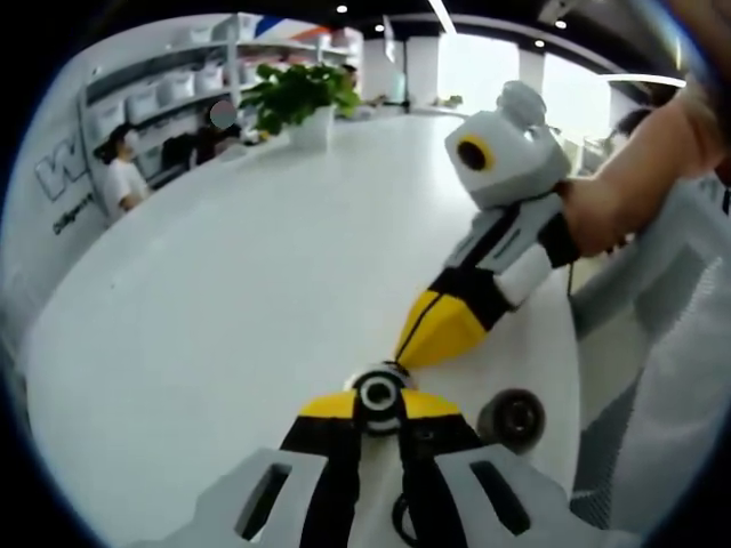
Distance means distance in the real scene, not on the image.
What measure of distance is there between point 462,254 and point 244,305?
18.6 centimetres

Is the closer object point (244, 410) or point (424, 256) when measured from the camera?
point (244, 410)

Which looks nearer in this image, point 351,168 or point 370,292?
point 370,292

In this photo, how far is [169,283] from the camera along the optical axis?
22.4 cm

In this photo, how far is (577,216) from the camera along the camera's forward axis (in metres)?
0.12

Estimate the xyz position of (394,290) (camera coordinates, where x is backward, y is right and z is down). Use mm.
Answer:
(-206, 18, 9)

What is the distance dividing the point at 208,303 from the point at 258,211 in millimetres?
188

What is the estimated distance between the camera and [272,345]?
16.8cm

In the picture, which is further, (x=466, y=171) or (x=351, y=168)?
(x=351, y=168)

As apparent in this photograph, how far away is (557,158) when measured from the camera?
0.336 ft

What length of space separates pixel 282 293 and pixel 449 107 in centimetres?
444.9

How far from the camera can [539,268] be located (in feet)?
0.34

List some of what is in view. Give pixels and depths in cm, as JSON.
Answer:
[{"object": "wheel", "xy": [380, 392], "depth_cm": 12.5}]

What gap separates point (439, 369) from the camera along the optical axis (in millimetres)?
152

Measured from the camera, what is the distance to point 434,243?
0.832 ft

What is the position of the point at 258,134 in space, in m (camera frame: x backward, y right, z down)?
(-0.862, -0.515, -0.660)

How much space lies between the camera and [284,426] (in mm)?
124

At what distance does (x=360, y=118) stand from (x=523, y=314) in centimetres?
138.7
